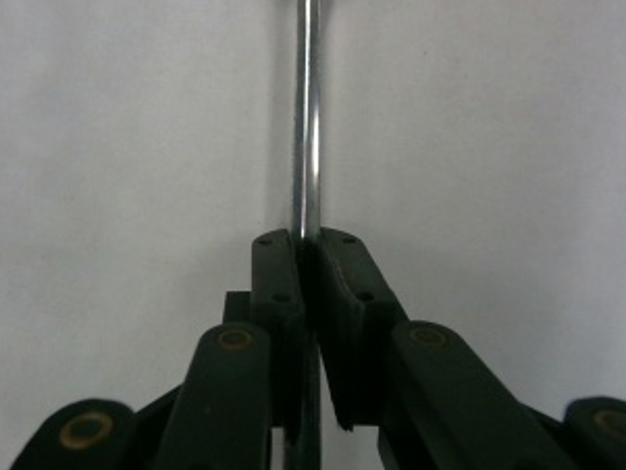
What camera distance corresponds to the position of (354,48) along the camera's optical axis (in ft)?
0.365

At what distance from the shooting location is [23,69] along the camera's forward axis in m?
0.103

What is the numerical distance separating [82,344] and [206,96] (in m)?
0.070

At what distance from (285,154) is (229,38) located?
3.1 centimetres

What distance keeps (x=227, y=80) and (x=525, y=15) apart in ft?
0.243

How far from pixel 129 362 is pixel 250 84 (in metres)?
0.077

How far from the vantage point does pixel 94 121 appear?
0.106 meters

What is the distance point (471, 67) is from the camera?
0.376 feet

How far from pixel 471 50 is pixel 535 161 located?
0.032 m

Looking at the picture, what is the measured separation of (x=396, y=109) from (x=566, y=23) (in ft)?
0.151

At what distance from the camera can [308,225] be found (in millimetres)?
106

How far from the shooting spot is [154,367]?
11.2cm

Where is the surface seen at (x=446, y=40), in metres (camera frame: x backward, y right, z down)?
(-0.113, 0.032, -0.047)

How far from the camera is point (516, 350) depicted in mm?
121

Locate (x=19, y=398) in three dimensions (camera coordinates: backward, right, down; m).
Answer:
(-0.109, -0.076, 0.042)

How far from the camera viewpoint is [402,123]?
11.4cm

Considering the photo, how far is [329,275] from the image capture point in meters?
0.084

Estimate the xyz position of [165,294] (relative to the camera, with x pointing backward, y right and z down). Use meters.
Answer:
(-0.111, -0.038, 0.015)
